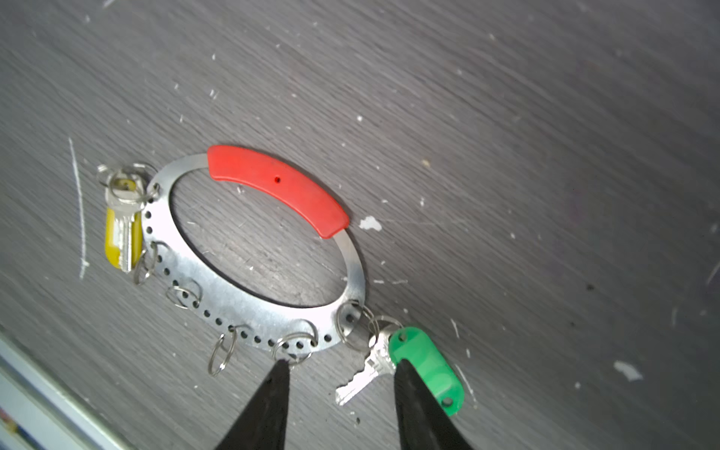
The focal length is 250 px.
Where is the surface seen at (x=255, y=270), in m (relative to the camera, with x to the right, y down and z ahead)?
(-0.048, 0.022, 0.139)

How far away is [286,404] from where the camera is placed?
0.231 ft

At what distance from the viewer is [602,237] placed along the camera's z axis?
0.117 metres

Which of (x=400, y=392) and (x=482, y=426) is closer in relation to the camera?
(x=400, y=392)

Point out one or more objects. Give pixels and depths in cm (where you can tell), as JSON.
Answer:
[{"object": "yellow key", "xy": [116, 230], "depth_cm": 14.6}, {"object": "red sleeve", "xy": [278, 188], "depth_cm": 13.0}, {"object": "keyring", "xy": [250, 308]}, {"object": "green key", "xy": [424, 366]}]

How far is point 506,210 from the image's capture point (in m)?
0.121

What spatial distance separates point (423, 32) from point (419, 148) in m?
0.051

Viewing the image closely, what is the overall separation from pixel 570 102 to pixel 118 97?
0.231 m

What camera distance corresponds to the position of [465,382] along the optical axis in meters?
0.129

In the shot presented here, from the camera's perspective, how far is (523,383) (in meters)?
0.125

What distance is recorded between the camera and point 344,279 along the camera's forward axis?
0.133 meters

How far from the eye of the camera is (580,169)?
11.6 cm

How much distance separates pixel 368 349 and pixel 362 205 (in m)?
0.071

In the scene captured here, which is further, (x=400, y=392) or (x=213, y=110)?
(x=213, y=110)

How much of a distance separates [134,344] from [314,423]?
0.117 meters

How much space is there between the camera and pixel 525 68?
116mm

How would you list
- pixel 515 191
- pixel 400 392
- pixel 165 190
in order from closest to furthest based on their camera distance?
pixel 400 392
pixel 515 191
pixel 165 190

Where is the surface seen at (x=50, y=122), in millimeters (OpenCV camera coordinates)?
(-172, -58, 148)
